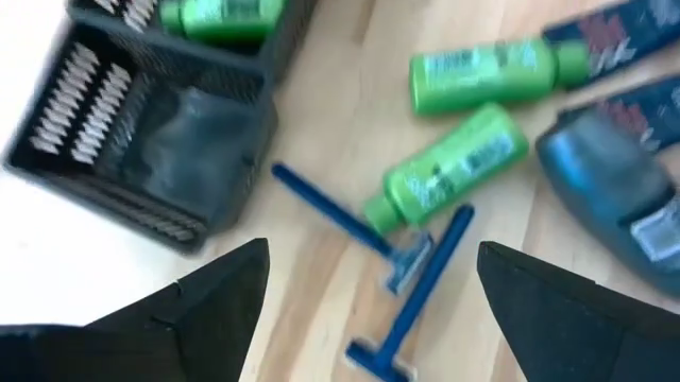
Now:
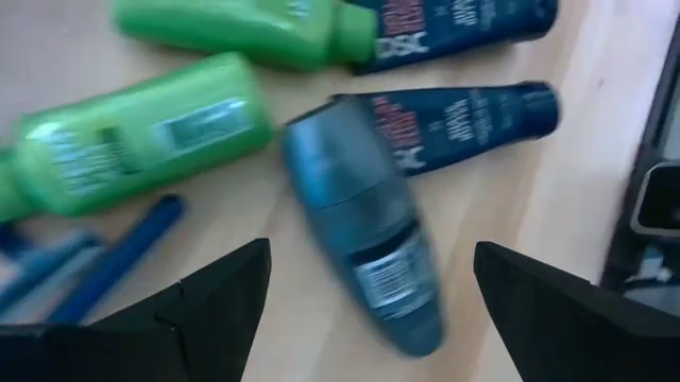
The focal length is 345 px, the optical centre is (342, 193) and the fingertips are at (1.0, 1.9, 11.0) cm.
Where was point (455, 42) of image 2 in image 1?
[663, 36]
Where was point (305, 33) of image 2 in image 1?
[536, 76]
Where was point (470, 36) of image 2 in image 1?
[679, 26]
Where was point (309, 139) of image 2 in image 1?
[564, 145]
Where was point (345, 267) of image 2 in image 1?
[616, 231]
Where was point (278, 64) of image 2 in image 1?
[517, 101]
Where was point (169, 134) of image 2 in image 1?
[469, 161]
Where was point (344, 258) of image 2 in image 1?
[614, 224]
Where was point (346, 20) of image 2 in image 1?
[562, 55]
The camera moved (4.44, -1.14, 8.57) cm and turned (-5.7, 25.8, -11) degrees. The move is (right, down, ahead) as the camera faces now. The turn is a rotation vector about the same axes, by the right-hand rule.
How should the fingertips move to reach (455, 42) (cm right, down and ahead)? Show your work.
Same point in image 1: (663, 36)
Lens distortion: small
Corrected for the turn = (663, 36) rotated by (5.7, -25.8, 11) degrees = (475, 77)
Shift in y = 77 - 42 = 35 px
Pixels from centre = 77 - 193 = -116 px
Depth = (focal length * move down - pixels from centre * move ahead) / shift = (345 * (-1.14) - (-116) * 8.57) / 35 = (-393.3 - (-994.12)) / 35 = 600.82 / 35 = 17.2 cm
Right of the camera = (x - centre x) * depth / focal length = (455 - 342) * 17.2 / 345 = 5.6 cm
Down from the camera = (y - centre y) * depth / focal length = (42 - 193) * 17.2 / 345 = -7.5 cm
Offset = (right, down, depth) - fingertips = (5.6, -7.5, 17.2) - (1.0, 1.9, 11.0) = (4.6, -9.4, 6.2) cm
Between the fingers? no
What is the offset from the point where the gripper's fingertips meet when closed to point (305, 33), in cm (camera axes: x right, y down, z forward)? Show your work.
Same point in image 1: (536, 76)
Lens distortion: small
Corrected for the turn = (536, 76) rotated by (5.7, -25.8, 11) degrees = (386, 77)
Shift in x = 386 - 305 = 81 px
Pixels from centre = 386 - 342 = 44 px
Depth = (focal length * move right - pixels from centre * move ahead) / shift = (345 * 4.44 - 44 * 8.57) / 81 = (1531.8 - 377.08) / 81 = 1154.72 / 81 = 14.3 cm
Right of the camera = (x - centre x) * depth / focal length = (305 - 342) * 14.3 / 345 = -1.5 cm
Down from the camera = (y - centre y) * depth / focal length = (33 - 193) * 14.3 / 345 = -6.6 cm
Offset = (right, down, depth) - fingertips = (-1.5, -6.6, 14.3) - (1.0, 1.9, 11.0) = (-2.5, -8.5, 3.3) cm
Between the fingers? no
